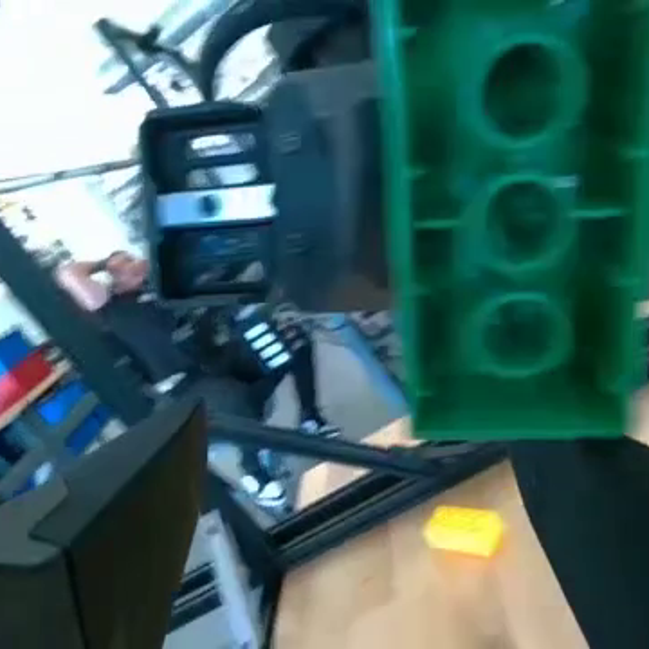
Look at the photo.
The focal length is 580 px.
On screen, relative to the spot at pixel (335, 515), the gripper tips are higher.
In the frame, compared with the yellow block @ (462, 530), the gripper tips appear higher.
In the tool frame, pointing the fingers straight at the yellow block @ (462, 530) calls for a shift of 11.6 cm right and 28.4 cm down.
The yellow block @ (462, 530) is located 43.0 cm from the end effector's fingertips.
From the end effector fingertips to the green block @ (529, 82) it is 6.3 cm.
